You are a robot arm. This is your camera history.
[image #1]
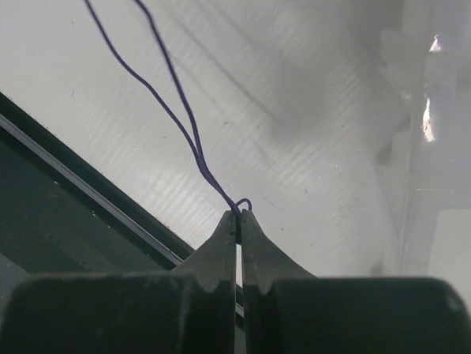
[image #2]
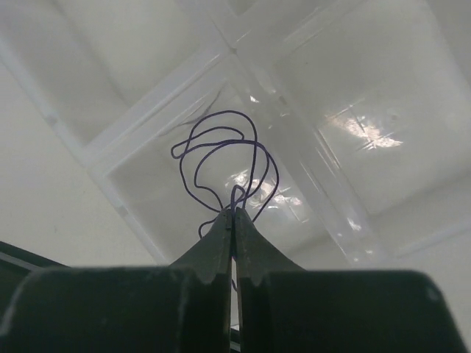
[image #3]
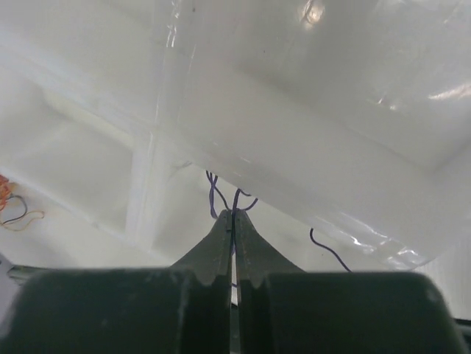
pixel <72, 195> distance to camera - 0.221 m
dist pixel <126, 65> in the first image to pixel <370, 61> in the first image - 0.140 m
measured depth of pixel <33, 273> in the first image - 0.312 m
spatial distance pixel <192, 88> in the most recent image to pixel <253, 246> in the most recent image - 0.074 m
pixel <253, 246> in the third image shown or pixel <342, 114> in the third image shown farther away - pixel <342, 114> in the third image shown
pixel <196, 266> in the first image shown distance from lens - 0.082 m
